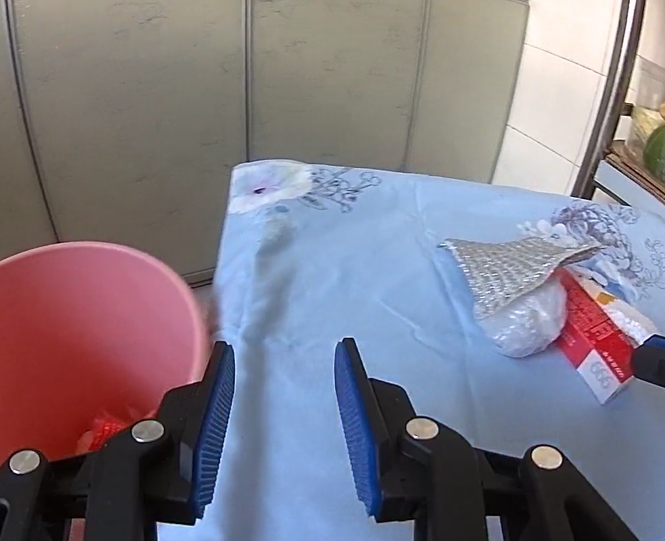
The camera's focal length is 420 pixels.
Looking at this photo, what's the depth of pixel <138, 119>? In inches, please. Answer in a sentence.
Answer:
Pixel <138, 119> is at a depth of 24.3 inches.
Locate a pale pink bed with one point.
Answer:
This image doesn't seem to have a pale pink bed in it.
how far past pixel <178, 462> is pixel <44, 49>, depth-wise
In inches, please. Answer in a sentence.
Answer:
Relative to pixel <178, 462>, pixel <44, 49> is further back by 15.2 inches.
From where this photo was taken, how far away is the grey cabinet doors at <128, 114>? In inches, please. Answer in a sentence.
Answer:
The grey cabinet doors at <128, 114> are at a depth of 23.7 inches.
